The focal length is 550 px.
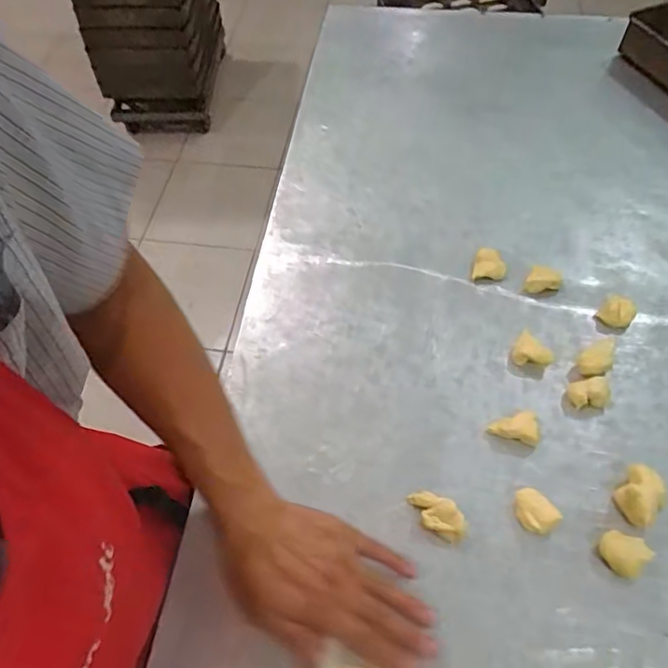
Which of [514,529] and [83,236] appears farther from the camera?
[514,529]

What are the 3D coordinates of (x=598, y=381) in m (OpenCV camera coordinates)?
(0.282, 0.050, 0.591)

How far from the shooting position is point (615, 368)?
61.1 cm

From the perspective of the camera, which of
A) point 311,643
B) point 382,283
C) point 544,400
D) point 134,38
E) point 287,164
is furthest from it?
point 134,38

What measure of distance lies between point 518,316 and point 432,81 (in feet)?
1.44

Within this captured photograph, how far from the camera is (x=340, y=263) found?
71.2cm

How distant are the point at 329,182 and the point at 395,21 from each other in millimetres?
426

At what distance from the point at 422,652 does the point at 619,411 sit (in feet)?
1.05

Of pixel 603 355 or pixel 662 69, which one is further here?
pixel 662 69

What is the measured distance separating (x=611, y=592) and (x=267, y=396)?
0.38m

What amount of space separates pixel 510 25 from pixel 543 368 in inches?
26.85

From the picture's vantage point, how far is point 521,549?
516mm

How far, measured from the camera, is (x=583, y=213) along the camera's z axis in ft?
2.40

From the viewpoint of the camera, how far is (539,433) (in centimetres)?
56.7

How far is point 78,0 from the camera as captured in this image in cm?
173.0

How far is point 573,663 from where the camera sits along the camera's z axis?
0.47 m

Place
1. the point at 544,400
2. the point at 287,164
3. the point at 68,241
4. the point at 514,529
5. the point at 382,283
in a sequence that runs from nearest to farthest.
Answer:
the point at 68,241, the point at 514,529, the point at 544,400, the point at 382,283, the point at 287,164

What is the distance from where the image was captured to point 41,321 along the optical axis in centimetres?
29.5

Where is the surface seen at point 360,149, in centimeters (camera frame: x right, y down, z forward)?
(3.9, -26.9, 81.0)

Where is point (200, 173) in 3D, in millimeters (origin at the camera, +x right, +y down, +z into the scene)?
(-515, -619, 2132)

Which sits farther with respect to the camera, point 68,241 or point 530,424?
point 530,424

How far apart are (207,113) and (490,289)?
1.75 meters

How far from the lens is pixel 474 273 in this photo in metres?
0.68
